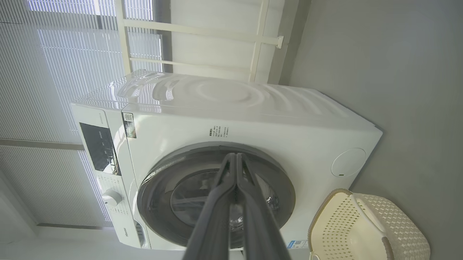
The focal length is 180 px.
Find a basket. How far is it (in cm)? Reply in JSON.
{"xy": [362, 228], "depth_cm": 52.3}
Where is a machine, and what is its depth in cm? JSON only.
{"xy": [253, 119], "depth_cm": 43.6}
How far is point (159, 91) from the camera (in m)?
0.532
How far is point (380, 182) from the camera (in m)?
0.477
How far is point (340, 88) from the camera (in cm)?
66.4
